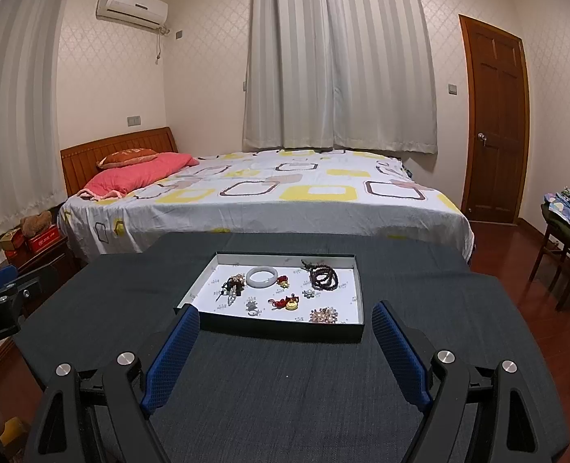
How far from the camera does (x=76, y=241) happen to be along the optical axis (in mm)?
1071

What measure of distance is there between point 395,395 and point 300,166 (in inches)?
49.79

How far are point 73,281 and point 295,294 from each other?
0.654 m

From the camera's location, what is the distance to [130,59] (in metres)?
1.537

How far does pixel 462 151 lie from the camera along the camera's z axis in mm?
1746

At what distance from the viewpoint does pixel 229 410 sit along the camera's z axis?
0.257 metres

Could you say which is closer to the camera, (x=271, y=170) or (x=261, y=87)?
(x=271, y=170)

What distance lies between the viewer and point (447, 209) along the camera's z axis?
2.219 feet

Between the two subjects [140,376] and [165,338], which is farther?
[165,338]

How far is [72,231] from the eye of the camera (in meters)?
1.051

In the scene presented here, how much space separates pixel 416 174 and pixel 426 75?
89.9 cm

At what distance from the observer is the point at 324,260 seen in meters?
0.543

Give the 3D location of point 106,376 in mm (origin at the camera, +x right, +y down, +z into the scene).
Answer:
(-59, 47, 56)

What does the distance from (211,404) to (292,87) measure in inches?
82.64

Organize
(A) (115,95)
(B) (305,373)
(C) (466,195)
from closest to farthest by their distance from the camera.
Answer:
(B) (305,373), (A) (115,95), (C) (466,195)

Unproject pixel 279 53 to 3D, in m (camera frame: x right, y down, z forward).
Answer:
(-0.048, -1.500, 1.720)

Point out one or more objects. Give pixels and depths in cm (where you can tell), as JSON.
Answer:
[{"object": "bed", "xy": [266, 199], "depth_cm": 82.1}, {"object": "pale bangle", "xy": [261, 277]}, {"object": "shallow black tray", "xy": [358, 288], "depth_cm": 44.7}, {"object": "door", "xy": [494, 122]}, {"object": "chair", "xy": [540, 255]}, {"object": "dark bead bracelet", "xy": [323, 278]}]

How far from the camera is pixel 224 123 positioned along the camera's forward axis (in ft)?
7.061
